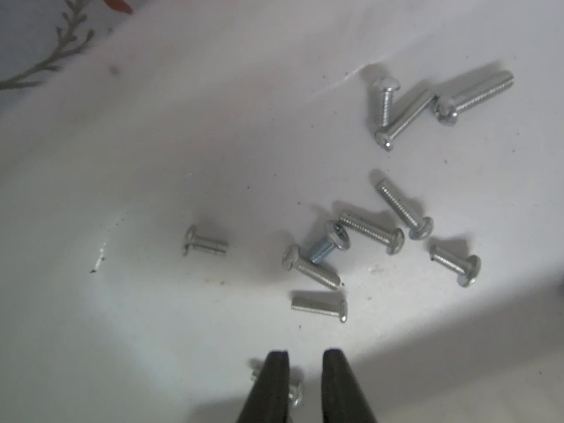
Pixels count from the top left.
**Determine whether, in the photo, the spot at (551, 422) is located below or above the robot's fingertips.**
The spot at (551, 422) appears below the robot's fingertips in the photo.

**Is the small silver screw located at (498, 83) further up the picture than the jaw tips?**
Yes.

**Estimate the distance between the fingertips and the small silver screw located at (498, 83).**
About 102 millimeters from the small silver screw located at (498, 83).

